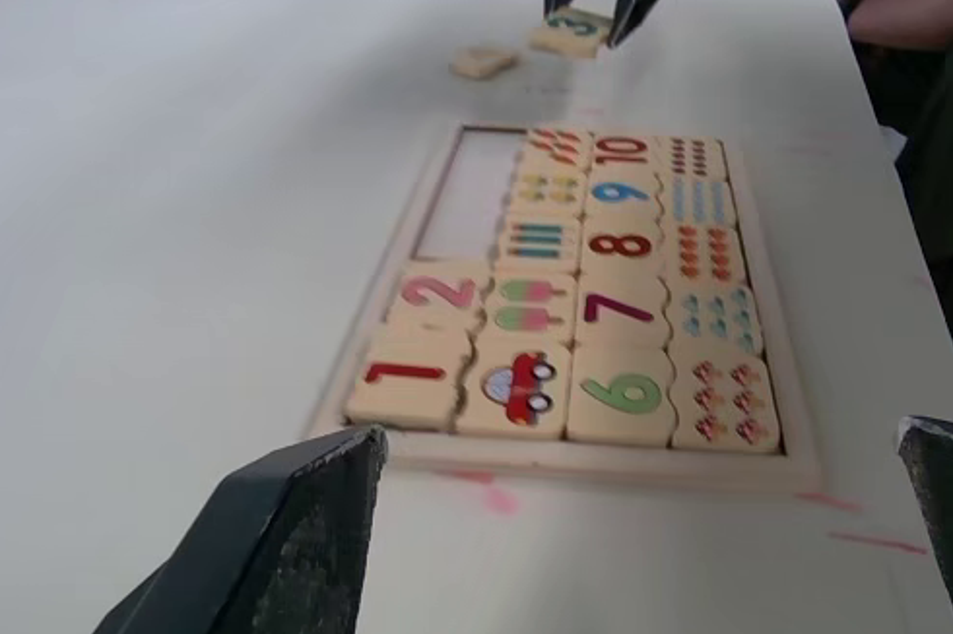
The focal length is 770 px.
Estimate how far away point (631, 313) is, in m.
0.237
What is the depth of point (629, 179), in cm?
30.3
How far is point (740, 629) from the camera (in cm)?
16.1
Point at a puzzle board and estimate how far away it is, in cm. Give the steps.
Location: (596, 334)
Opposite edges: (372, 287), (782, 317)
Size in pixels = sqrt((782 - 372)**2 + (317 - 287)**2) = 411 px
Actual size ~ 13.1 cm
Distance = focal length * actual size / size in pixels = 770 * 13.1 / 411 = 24.5 cm
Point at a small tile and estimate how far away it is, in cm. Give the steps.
Location: (618, 406)
Opposite edges: (572, 391), (669, 399)
Size in pixels = sqrt((669 - 572)**2 + (399 - 391)**2) = 97 px
Actual size ~ 2.6 cm
Distance = focal length * actual size / size in pixels = 770 * 2.6 / 97 = 20.6 cm
